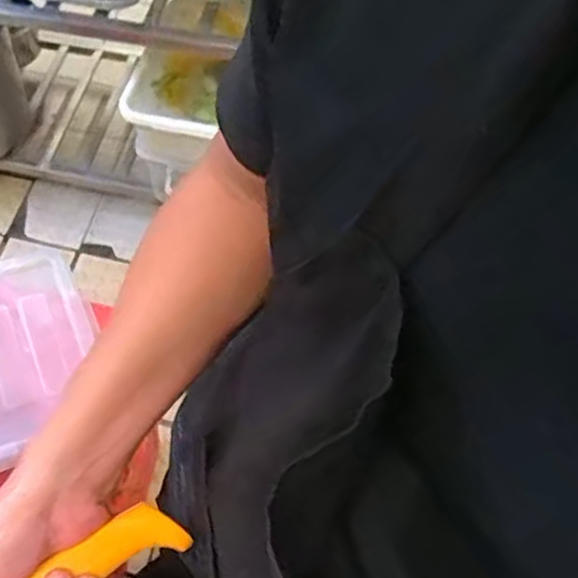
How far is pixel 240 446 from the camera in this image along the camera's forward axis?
371 mm

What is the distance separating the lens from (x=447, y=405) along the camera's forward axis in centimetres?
26.5

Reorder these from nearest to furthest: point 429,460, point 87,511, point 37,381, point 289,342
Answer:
point 429,460 → point 289,342 → point 87,511 → point 37,381

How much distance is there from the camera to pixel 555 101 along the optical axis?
0.699 ft

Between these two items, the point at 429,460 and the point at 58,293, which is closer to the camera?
the point at 429,460

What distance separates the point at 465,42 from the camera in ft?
0.741

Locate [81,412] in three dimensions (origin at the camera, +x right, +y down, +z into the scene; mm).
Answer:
(-125, 74, 381)

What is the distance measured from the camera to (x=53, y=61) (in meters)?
1.879

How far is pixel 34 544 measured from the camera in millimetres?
353

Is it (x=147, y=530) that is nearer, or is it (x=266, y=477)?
(x=266, y=477)

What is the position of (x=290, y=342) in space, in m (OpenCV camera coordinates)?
(-0.001, 0.027, 0.331)

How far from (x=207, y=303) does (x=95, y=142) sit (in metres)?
1.448

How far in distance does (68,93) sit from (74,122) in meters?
0.126

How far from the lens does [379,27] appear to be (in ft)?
0.792

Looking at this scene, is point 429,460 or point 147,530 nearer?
point 429,460

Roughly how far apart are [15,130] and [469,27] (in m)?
1.632

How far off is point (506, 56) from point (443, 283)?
7.5cm

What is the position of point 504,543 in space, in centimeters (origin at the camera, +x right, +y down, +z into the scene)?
(7.9, 9.6, 26.1)

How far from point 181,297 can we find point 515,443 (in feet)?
0.721

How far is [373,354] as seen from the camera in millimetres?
258

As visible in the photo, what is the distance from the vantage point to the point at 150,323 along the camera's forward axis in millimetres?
399

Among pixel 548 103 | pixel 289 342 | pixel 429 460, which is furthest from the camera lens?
pixel 289 342

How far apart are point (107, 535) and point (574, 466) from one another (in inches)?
10.74
